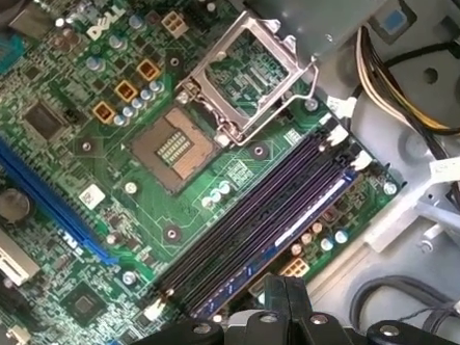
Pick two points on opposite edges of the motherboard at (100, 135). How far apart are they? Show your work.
Actual size ≈ 21.6 cm
Opposite edges: (9, 38), (258, 304)
Size in the image = √((258 - 9)² + (304 - 38)²) = 364 px
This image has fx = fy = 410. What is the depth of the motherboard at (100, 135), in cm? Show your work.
Depth = focal length · actual size / size in the image = 410 · 21.6 / 364 = 24.3 cm
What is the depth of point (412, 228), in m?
0.274
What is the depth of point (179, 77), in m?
0.250
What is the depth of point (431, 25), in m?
0.262
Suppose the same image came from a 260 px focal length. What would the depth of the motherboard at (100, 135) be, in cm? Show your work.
Depth = focal length · actual size / size in the image = 260 · 21.6 / 364 = 15.4 cm
